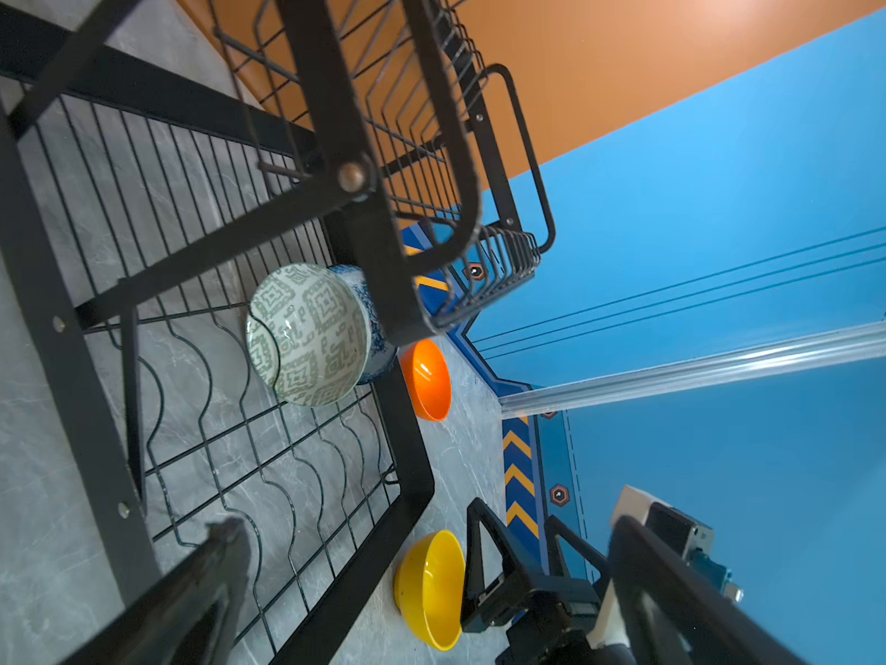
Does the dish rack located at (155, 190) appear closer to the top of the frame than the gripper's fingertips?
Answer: yes
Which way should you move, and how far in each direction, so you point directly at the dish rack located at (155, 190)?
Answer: left 22.1 centimeters; up 4.4 centimeters
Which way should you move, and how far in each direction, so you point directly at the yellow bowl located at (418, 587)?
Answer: left 1.2 centimeters; down 33.7 centimeters
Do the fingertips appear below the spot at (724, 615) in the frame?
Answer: no
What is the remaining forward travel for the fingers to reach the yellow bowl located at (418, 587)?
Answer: 18.5 centimeters
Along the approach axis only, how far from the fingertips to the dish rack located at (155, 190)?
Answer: 25.9 centimeters
